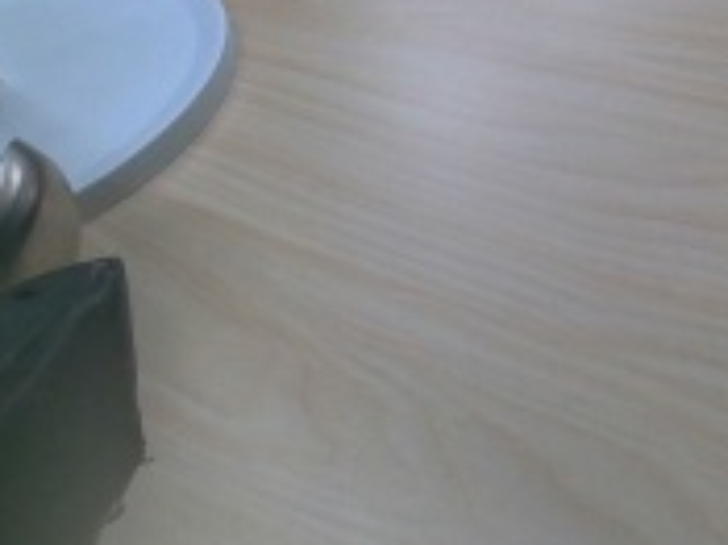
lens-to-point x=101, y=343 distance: 8.7 centimetres
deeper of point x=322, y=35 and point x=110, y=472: point x=322, y=35
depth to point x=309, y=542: 20.7 centimetres
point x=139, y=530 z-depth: 22.0 centimetres
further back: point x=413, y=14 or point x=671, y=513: point x=413, y=14
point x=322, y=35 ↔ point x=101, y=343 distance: 29.8 centimetres
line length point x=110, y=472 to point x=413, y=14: 30.3 centimetres
